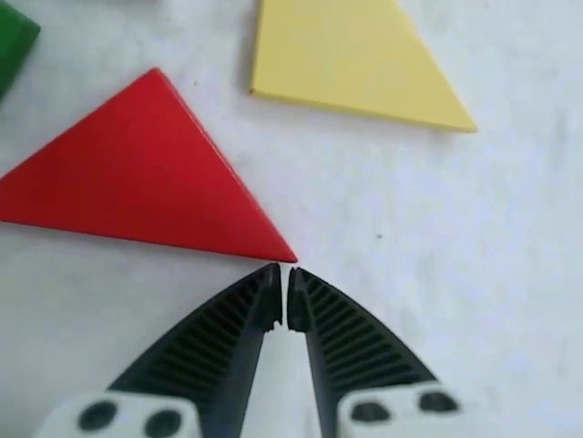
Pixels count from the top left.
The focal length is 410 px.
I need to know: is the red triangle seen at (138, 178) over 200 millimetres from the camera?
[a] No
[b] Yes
a
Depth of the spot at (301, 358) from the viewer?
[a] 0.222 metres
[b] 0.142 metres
b
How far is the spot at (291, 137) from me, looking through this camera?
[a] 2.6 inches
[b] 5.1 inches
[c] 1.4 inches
b
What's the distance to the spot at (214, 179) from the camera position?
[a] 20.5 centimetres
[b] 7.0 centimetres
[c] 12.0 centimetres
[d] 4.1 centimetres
c
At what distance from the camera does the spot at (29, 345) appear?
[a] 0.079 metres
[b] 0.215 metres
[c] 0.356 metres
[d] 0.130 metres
d
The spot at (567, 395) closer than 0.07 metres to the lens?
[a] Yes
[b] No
b
